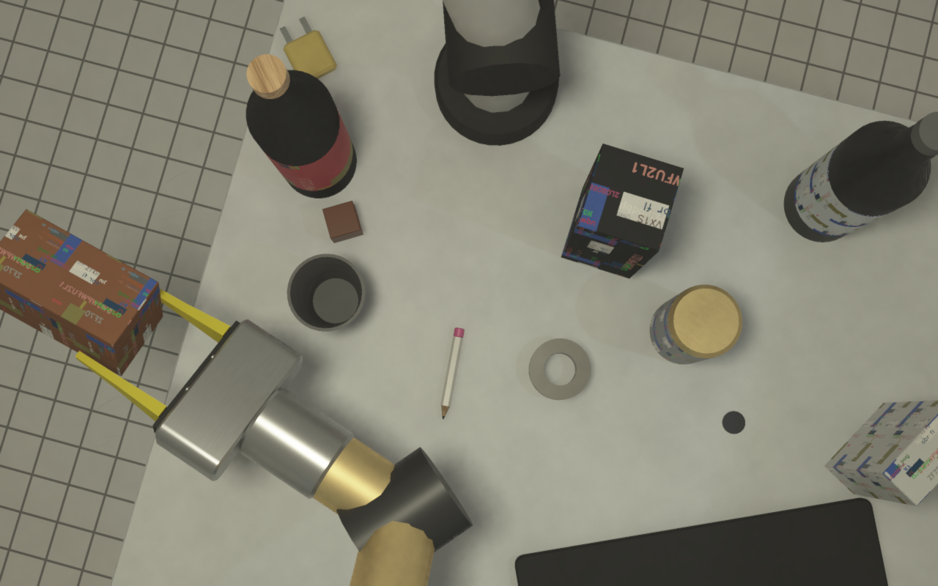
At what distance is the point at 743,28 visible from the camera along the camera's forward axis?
1.910 meters

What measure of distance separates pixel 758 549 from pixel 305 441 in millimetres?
468

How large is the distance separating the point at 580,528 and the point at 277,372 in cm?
35.8

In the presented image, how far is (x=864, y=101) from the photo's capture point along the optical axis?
189.6 centimetres

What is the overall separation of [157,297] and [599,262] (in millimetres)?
415

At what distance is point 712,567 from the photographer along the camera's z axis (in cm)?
112.9

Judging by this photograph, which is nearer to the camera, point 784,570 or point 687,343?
point 687,343

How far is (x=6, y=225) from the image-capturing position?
6.174 feet

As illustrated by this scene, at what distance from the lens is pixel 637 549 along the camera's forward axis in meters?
1.131

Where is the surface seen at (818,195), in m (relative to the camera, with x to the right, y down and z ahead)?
(0.317, -0.088, 1.065)

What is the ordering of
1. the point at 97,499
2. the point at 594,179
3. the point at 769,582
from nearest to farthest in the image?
1. the point at 594,179
2. the point at 769,582
3. the point at 97,499

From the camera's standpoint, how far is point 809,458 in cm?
115.2

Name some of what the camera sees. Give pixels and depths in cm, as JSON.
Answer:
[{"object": "box", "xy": [76, 292], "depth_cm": 94.7}, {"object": "cup", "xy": [326, 292], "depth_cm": 116.8}]

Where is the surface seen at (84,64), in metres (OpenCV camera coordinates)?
(-0.624, -0.372, 1.910)

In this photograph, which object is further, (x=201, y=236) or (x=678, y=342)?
(x=201, y=236)

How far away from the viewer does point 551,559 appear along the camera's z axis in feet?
3.710

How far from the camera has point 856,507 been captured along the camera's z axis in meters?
1.135

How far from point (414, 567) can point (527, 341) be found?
0.320 metres
